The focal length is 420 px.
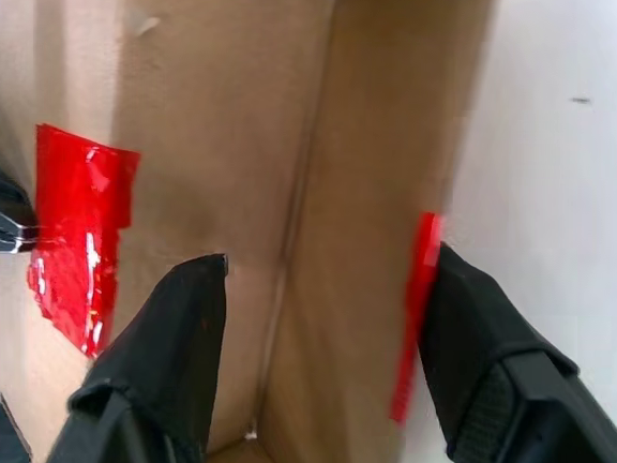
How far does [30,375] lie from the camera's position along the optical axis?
0.13 meters

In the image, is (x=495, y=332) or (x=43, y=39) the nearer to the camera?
(x=495, y=332)

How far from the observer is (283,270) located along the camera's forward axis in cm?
12.6

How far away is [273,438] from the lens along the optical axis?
13.6cm

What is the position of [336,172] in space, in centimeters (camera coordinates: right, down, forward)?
(0.7, -1.5, 11.0)

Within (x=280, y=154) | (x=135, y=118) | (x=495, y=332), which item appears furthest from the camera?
(x=280, y=154)

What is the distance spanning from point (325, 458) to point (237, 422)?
1.53 inches

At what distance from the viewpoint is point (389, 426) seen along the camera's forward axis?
0.286 ft

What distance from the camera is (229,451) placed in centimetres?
13.7

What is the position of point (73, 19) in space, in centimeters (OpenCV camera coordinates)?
(-4.9, -4.5, 8.7)

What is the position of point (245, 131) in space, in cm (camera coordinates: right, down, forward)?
(-1.5, -2.5, 10.3)

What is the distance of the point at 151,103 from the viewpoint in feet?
0.28

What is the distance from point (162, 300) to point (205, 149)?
38mm

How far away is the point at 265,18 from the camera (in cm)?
9.9

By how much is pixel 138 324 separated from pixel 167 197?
0.108 feet

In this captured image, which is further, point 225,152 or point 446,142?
point 225,152

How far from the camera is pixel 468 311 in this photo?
0.07 meters

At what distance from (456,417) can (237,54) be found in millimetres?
85

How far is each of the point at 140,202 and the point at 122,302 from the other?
0.081 ft

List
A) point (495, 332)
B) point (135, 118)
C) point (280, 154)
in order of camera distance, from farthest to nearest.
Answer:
point (280, 154) → point (135, 118) → point (495, 332)

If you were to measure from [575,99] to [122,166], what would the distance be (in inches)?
3.87

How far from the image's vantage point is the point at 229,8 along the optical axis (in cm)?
9.1
